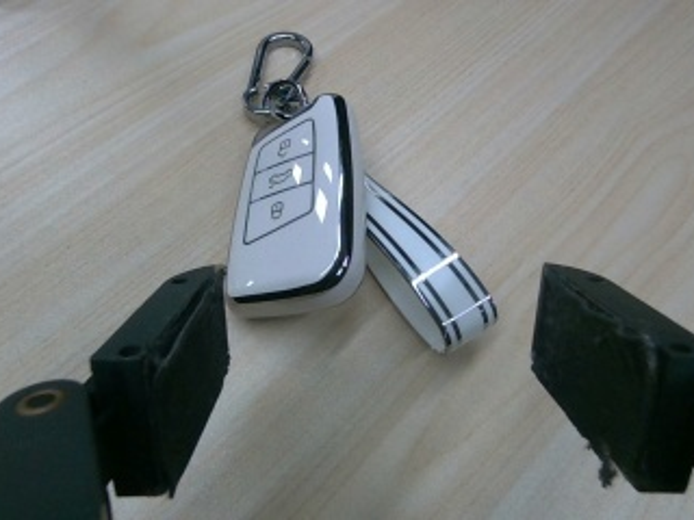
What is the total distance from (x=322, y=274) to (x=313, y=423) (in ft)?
0.136

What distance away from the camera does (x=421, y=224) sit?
0.441 ft

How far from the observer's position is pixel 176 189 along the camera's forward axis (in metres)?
0.157

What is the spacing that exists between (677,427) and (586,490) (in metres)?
0.074

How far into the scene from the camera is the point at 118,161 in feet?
0.524

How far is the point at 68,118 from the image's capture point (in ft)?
0.546

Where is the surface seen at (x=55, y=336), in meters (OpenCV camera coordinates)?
(-0.083, 0.022, 0.133)

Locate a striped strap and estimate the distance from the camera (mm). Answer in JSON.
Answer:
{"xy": [428, 269], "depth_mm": 126}

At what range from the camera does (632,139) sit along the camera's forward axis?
17.9 cm

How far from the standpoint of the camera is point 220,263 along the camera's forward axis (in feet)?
0.480

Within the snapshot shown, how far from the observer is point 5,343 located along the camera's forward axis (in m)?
0.131

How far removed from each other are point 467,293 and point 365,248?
0.034m

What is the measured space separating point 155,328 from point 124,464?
0.77 inches

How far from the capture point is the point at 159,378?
6.6 cm

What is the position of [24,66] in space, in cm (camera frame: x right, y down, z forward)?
(-12.1, -7.3, 17.6)

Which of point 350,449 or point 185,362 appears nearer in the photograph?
point 185,362

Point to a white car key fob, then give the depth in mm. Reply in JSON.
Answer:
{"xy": [293, 213], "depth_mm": 129}

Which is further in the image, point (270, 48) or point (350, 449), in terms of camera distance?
point (270, 48)

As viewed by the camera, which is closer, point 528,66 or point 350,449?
point 350,449

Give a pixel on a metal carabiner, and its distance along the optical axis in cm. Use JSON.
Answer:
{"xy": [278, 70], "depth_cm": 18.2}
